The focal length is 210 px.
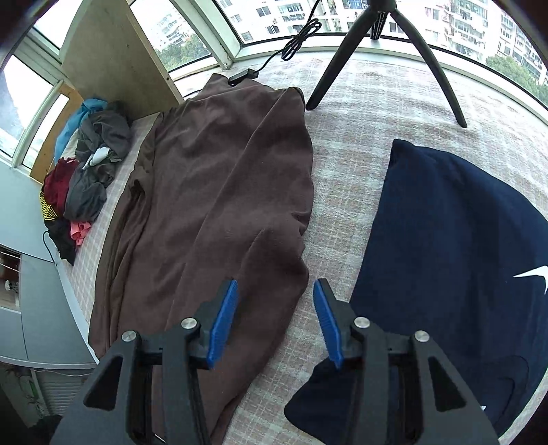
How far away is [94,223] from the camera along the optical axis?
388 mm

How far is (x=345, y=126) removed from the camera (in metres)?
0.219

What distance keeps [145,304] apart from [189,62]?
0.579m

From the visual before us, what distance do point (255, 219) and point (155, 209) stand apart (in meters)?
0.179

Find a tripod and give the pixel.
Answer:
(355, 37)

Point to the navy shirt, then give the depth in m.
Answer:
[455,246], 0.101 m

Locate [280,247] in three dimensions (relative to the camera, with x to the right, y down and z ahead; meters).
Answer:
(0.004, 0.014, 0.173)

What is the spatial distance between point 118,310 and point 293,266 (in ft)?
0.995

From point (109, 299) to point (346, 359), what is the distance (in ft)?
1.213

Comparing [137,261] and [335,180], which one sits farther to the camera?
[137,261]

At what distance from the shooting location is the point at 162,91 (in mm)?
342

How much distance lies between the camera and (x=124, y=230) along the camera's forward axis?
285 millimetres

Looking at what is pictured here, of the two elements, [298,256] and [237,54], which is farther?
[237,54]

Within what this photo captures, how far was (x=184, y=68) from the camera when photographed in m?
0.415

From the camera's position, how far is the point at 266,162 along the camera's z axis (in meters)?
0.225

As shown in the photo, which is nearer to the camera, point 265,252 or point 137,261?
point 265,252

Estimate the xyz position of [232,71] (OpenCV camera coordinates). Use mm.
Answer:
(-90, -334, 346)

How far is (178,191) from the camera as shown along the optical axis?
272 millimetres

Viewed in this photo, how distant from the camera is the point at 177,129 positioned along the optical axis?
32.1 cm
